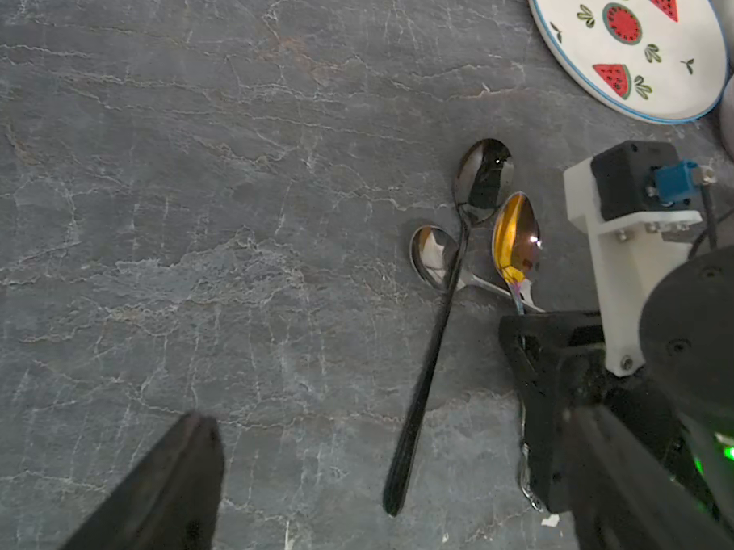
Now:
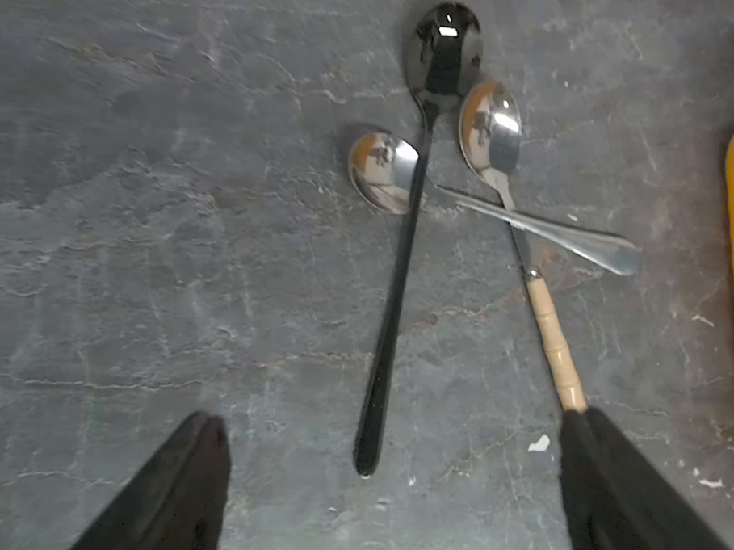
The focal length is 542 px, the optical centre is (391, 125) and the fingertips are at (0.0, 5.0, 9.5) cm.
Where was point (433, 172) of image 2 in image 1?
[468, 275]
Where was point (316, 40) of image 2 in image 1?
[386, 159]
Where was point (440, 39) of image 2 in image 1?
[482, 164]
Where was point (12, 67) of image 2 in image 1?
[165, 156]
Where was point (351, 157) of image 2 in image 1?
[413, 246]
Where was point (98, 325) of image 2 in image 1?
[209, 368]
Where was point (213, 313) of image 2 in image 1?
[296, 369]
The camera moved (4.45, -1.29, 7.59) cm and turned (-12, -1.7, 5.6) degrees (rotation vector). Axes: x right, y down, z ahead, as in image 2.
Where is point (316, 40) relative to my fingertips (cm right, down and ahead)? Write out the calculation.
Match in image 1: (386, 159)
Lens distortion: small
Corrected for the turn = (386, 159) rotated by (12, 1.7, -5.6) degrees = (400, 45)
Shift in x = 400 - 316 = 84 px
Pixels from centre = 400 - 391 = 9 px
Depth = (focal length * move right - pixels from centre * move ahead) / shift = (542 * 4.45 - 9 * 7.59) / 84 = (2411.9 - 68.31) / 84 = 2343.59 / 84 = 27.9 cm
Right of the camera: about -3.8 cm
Down from the camera: about -4.1 cm
Offset = (right, down, depth) - fingertips = (-3.8, -4.1, 27.9) - (0.0, 5.0, 9.5) = (-3.8, -9.1, 18.4) cm
Between the fingers? no
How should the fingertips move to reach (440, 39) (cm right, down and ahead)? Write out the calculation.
Match in image 1: (482, 164)
Lens distortion: small
Corrected for the turn = (482, 164) rotated by (12, 1.7, -5.6) degrees = (497, 40)
Shift in x = 497 - 440 = 57 px
Pixels from centre = 497 - 391 = 106 px
Depth = (focal length * move right - pixels from centre * move ahead) / shift = (542 * 4.45 - 106 * 7.59) / 57 = (2411.9 - 804.54) / 57 = 1607.36 / 57 = 28.2 cm
Right of the camera: about 2.5 cm
Down from the camera: about -4.2 cm
Offset = (right, down, depth) - fingertips = (2.5, -4.2, 28.2) - (0.0, 5.0, 9.5) = (2.5, -9.2, 18.7) cm
Between the fingers? no
